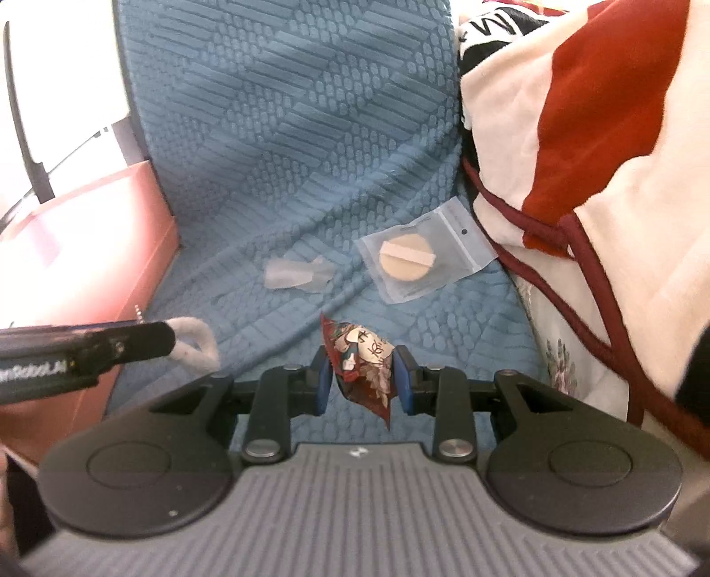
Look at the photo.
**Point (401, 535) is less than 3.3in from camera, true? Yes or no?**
Yes

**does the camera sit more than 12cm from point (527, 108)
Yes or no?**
Yes

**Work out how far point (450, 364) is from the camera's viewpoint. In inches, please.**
Roughly 9.1in

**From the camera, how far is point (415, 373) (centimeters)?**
Roughly 10.1cm

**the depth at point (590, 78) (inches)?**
Roughly 5.0in

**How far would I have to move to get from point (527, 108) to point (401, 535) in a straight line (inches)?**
Roughly 9.4in

